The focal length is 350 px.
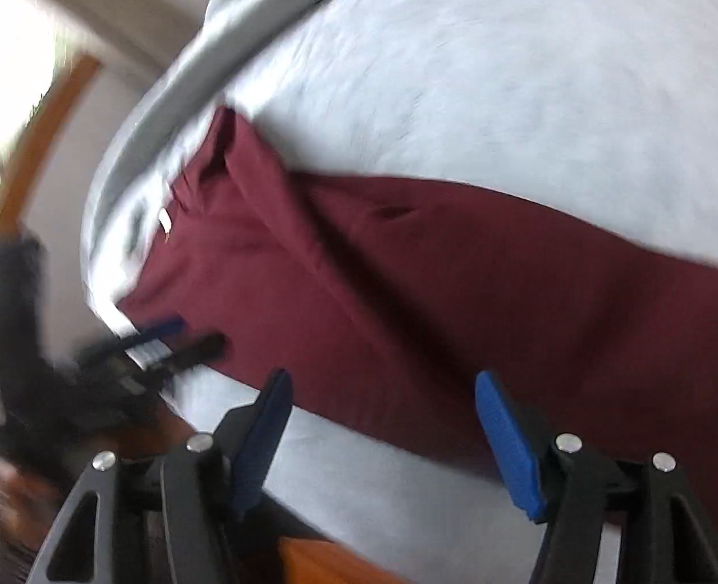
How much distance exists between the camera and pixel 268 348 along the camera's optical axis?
28.5cm

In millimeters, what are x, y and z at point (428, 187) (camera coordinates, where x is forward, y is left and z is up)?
(250, -51, 77)

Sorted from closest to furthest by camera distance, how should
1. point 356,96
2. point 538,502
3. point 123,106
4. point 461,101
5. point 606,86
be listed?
point 538,502
point 606,86
point 461,101
point 356,96
point 123,106

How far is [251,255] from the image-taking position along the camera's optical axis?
32.8 centimetres

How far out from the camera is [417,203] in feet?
0.82

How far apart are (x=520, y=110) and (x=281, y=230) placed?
0.735ft

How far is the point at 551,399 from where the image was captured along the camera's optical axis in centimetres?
16.0

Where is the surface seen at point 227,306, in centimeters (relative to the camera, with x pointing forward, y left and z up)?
(33.0, 12.8, -1.4)

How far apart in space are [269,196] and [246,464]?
11.02 inches

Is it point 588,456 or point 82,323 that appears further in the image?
point 82,323

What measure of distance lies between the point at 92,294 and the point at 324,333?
797 millimetres

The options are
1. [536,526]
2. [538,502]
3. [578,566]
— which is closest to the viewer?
[578,566]

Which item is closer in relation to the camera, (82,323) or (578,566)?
(578,566)

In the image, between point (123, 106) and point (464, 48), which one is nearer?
point (464, 48)

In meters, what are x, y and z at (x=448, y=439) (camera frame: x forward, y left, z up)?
(0.191, -0.051, -0.087)

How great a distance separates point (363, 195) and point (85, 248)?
3.085ft

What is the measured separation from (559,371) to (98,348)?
31.9cm

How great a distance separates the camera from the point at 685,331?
125 mm

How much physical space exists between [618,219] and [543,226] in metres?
0.05

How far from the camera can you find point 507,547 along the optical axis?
15.2 cm

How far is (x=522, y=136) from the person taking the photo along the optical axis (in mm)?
226

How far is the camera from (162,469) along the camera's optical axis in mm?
64

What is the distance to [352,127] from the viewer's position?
0.34 metres
